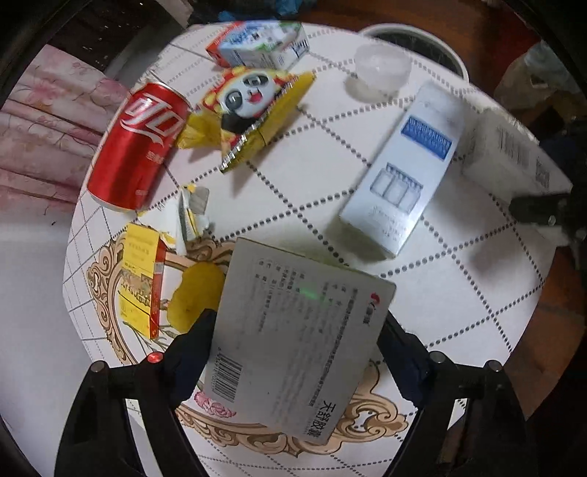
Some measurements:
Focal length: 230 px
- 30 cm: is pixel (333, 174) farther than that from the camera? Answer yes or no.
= No
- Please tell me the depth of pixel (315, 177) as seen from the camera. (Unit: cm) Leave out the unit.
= 13.3
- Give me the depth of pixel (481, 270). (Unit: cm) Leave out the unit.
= 10.3
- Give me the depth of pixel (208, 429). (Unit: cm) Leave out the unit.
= 14.7
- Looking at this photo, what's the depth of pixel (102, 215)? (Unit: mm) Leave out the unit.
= 196
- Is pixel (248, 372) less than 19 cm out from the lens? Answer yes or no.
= Yes
